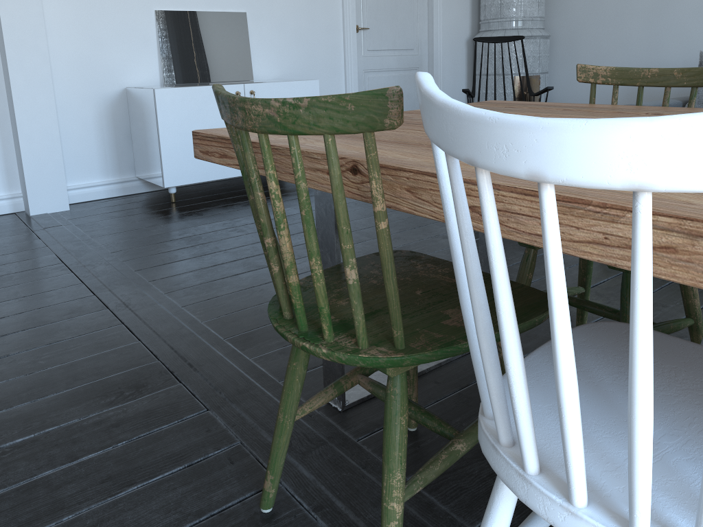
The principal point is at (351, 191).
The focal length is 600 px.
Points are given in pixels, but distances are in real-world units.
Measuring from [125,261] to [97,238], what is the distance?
0.50 meters

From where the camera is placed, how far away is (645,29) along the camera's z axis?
519cm

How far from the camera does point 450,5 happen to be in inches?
229

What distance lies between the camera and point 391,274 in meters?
0.82

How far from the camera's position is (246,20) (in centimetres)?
453

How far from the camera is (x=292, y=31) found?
15.7ft

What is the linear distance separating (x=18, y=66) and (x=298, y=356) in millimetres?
3191

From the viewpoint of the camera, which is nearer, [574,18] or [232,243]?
[232,243]

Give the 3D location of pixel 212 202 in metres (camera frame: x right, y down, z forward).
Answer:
(-0.89, 0.07, 3.89)

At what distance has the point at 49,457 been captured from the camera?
1.37 meters

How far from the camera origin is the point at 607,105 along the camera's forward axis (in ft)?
5.27

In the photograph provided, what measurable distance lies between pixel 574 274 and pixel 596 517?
195 cm

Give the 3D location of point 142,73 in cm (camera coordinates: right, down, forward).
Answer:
(-143, -81, 414)

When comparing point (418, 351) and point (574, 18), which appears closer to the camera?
point (418, 351)

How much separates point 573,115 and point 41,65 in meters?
3.25

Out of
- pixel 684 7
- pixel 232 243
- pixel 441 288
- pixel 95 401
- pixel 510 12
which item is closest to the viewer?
pixel 441 288

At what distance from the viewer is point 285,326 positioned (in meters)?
0.97

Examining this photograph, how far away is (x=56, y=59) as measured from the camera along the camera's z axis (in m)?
3.81

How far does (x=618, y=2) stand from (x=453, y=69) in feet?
5.13

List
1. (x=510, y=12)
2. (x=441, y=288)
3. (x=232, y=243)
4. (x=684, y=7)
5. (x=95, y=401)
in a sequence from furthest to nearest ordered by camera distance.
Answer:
(x=510, y=12)
(x=684, y=7)
(x=232, y=243)
(x=95, y=401)
(x=441, y=288)

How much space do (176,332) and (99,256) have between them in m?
1.04

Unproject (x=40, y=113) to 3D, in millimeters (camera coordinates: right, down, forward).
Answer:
(-1862, -466, 3616)

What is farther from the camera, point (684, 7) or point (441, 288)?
point (684, 7)
